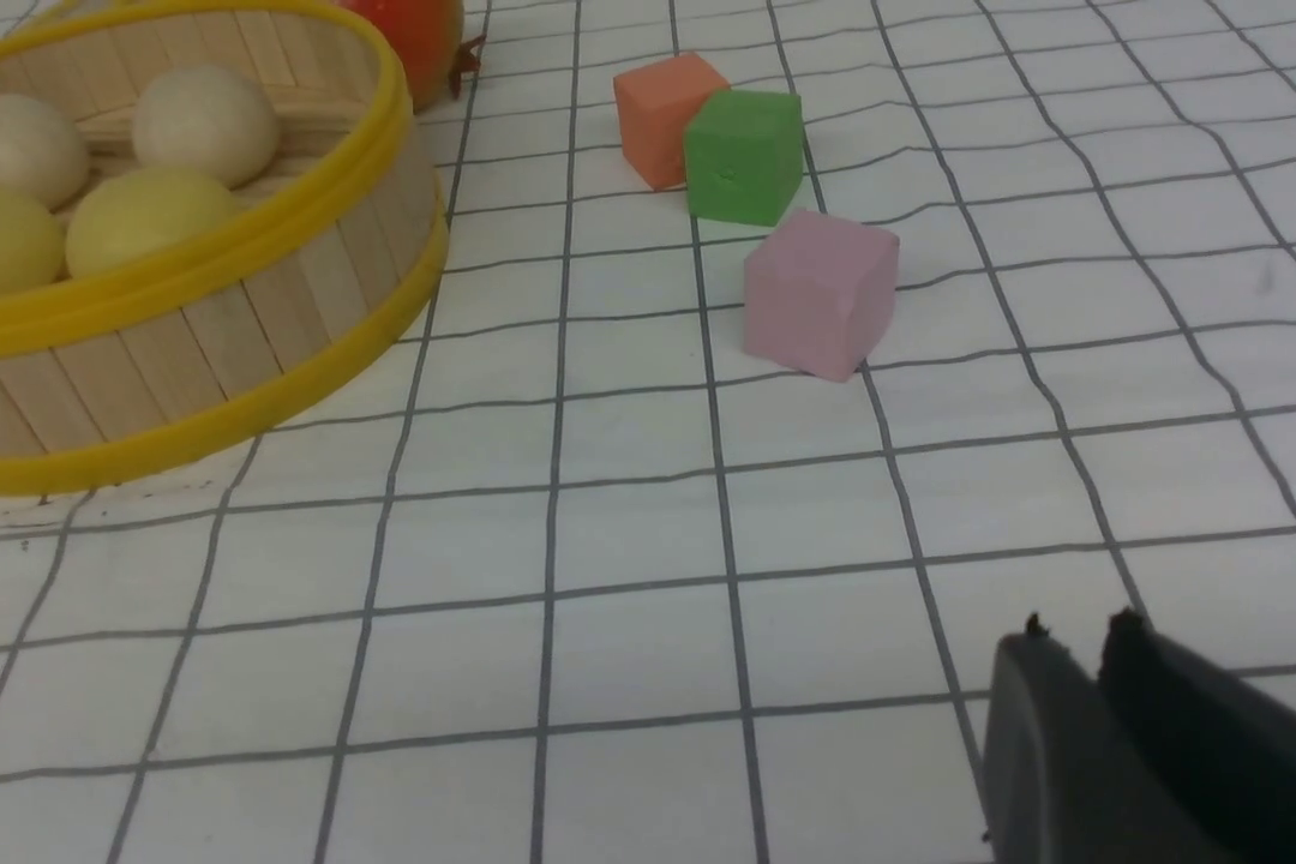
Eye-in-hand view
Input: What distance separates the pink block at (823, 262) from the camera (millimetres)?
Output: around 319 millimetres
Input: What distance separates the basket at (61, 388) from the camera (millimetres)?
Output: around 311 millimetres
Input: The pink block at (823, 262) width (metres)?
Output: around 0.048 metres
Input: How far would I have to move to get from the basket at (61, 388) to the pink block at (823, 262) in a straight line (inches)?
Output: around 8.7 inches
